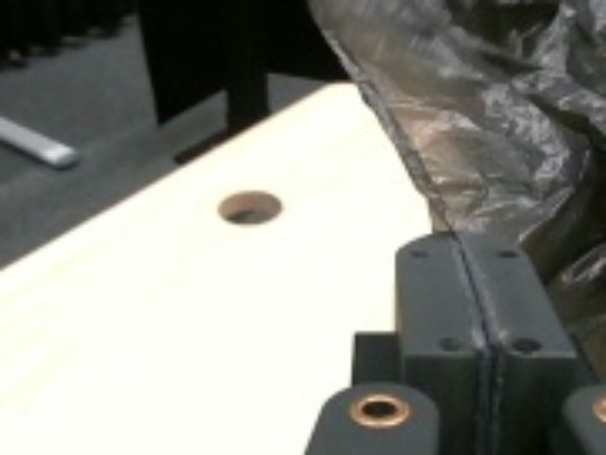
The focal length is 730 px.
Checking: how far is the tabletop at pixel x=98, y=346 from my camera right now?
approx. 449 millimeters

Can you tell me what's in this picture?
A dark robotic gripper is beside crinkled, shiny dark plastic over a pale tabletop with a round hole in it, with a grey floor in the background.

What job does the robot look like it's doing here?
Handling a plastic bag

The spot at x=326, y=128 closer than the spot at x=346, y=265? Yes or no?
no

